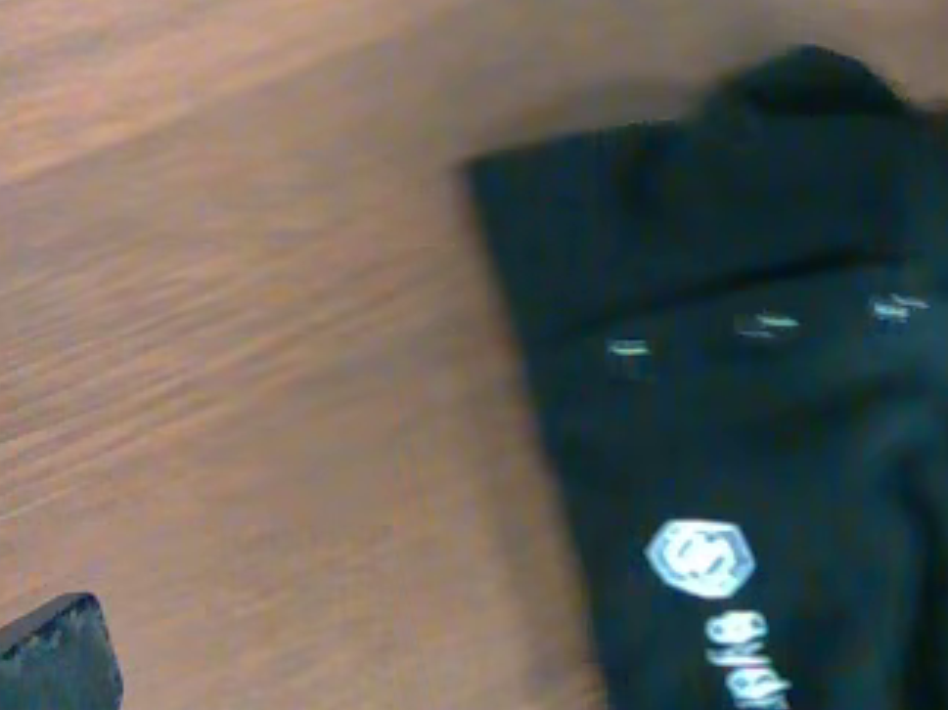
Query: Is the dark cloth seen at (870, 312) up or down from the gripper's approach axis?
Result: down
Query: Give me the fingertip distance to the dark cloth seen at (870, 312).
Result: about 20.5 centimetres
